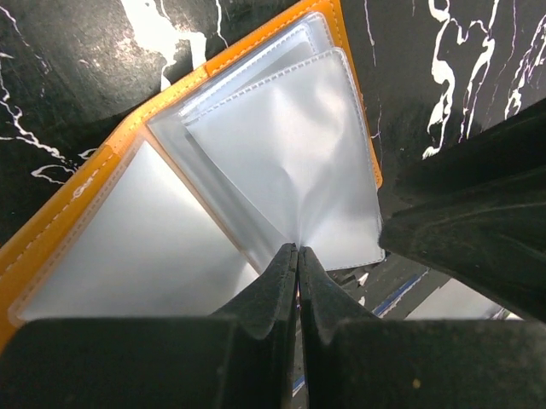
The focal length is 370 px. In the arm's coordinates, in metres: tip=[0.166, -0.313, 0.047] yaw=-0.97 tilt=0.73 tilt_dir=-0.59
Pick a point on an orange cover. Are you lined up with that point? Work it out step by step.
Orange cover: pixel (59, 217)
Where the gripper would land if lowered straight down: (253, 216)
Error right in the image ≈ -0.069 m
Error up in the image ≈ 0.039 m
Image right, in the arm's axes = (cos(yaw), sin(yaw)) = (cos(-0.97), sin(-0.97)) = (0.565, -0.825)
Image up, in the arm's axes = (-sin(yaw), cos(yaw)) = (0.825, 0.565)
Move = error right × image right + error up × image up = -0.069 × (0.565, -0.825) + 0.039 × (0.825, 0.565) = (-0.007, 0.079) m
Target = tip + move = (0.166, -0.313) + (-0.007, 0.079) = (0.159, -0.234) m
Distance to move = √((-0.007)² + 0.079²) = 0.079 m
Lined up (within 0.02 m)? 0.079 ≥ 0.02, so no
